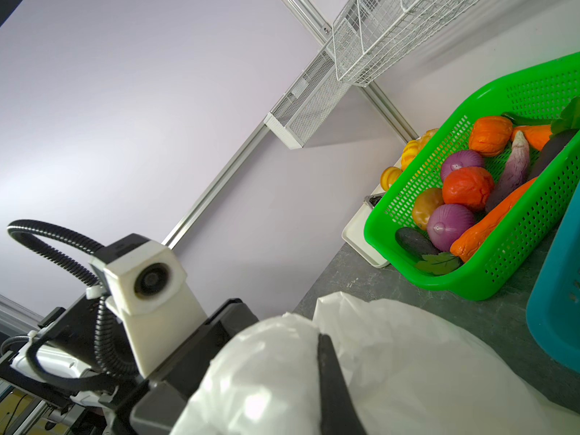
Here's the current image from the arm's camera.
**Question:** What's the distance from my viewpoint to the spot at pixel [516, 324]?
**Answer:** 0.265 meters

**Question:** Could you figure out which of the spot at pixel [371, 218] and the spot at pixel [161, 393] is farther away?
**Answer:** the spot at pixel [371, 218]

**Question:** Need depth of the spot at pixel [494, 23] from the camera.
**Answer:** 0.354 meters

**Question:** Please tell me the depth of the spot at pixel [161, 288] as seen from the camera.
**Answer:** 0.166 meters

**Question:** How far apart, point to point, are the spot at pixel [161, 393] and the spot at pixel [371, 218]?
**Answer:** 0.423 meters

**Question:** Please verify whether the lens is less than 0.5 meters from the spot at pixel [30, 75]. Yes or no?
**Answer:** no

